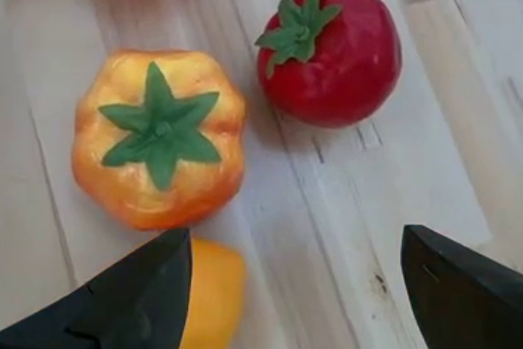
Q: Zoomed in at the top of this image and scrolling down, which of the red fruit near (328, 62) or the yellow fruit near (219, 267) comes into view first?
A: the red fruit
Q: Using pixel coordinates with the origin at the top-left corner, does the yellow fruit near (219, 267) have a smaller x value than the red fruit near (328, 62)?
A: yes
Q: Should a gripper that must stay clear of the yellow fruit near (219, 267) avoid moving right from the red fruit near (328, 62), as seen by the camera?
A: no
